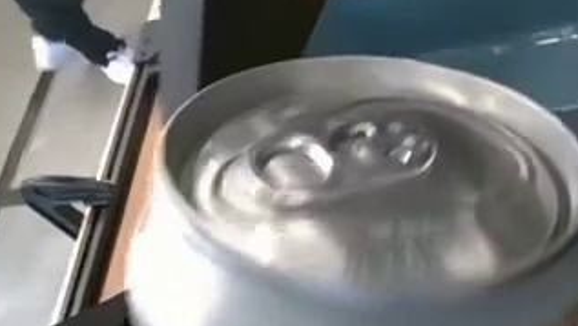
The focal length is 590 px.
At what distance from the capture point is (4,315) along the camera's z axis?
1.671 meters

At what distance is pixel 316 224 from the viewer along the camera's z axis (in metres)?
0.070

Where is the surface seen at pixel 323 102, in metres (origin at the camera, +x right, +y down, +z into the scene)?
(0.005, -0.009, 0.089)

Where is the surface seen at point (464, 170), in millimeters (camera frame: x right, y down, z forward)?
(22, 1, 73)

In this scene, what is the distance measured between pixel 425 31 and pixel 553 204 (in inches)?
16.14

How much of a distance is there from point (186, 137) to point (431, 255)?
0.038 metres

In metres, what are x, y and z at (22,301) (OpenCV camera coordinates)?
(-0.739, 0.389, 1.675)

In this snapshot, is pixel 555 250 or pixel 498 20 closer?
pixel 555 250

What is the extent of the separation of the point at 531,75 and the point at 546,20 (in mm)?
45

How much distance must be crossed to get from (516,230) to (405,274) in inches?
0.61

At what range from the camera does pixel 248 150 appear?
8.1 cm

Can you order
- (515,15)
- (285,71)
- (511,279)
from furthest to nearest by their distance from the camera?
(515,15) → (285,71) → (511,279)

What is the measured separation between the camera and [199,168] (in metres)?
0.080

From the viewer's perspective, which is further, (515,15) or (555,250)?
(515,15)

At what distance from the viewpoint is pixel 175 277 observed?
73mm

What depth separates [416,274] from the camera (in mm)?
64

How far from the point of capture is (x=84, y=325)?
85 mm

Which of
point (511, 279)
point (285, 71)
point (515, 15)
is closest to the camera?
point (511, 279)

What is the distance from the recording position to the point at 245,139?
8.3cm

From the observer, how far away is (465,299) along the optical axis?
6.3cm

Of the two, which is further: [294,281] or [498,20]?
[498,20]

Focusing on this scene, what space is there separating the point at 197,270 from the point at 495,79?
1.335 feet

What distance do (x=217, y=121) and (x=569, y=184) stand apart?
49 millimetres
